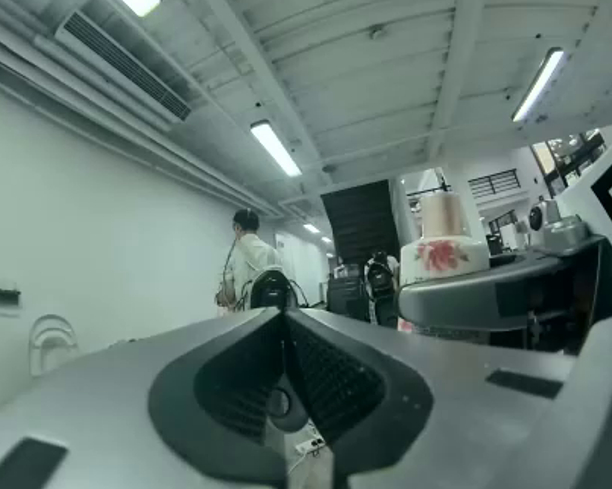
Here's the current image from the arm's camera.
What's the camera's distance to the surface at (485, 93)?
Answer: 2.21 m.
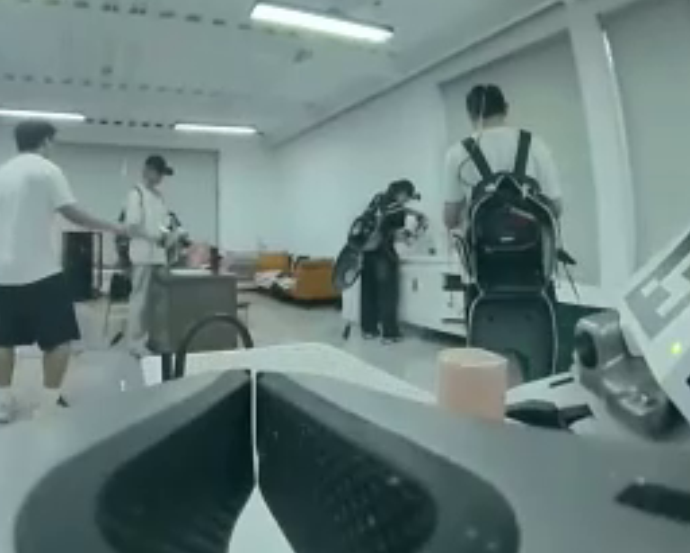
What's the camera's distance to the surface at (556, 41)?
Answer: 3.21 m.
